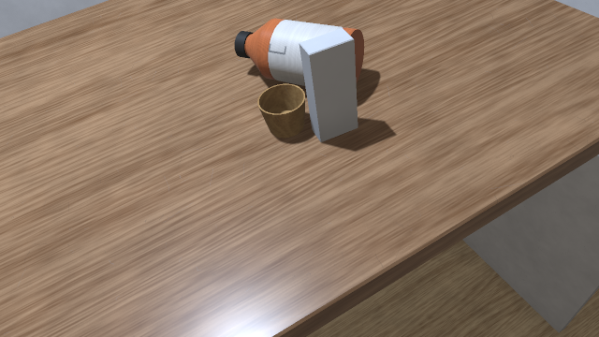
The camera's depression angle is 47°.
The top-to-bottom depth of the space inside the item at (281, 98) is 30 millimetres.
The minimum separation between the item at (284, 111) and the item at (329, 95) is 5 millimetres.
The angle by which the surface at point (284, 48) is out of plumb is 41°.
